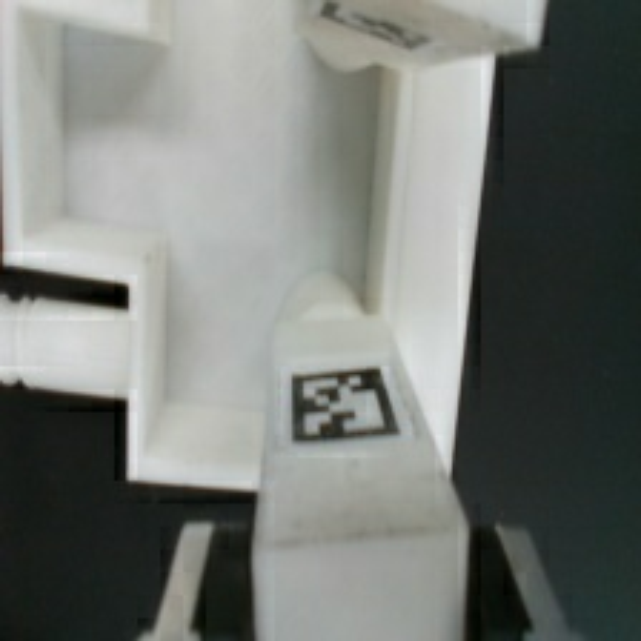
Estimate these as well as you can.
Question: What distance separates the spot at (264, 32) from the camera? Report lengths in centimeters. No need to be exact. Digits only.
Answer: 14

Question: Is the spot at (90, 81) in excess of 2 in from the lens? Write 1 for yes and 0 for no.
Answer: 1

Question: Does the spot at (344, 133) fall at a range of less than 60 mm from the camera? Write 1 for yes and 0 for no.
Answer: 0

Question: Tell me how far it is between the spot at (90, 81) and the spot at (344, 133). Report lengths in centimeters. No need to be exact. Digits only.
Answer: 8

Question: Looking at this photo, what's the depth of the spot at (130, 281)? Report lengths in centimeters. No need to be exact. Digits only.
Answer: 12

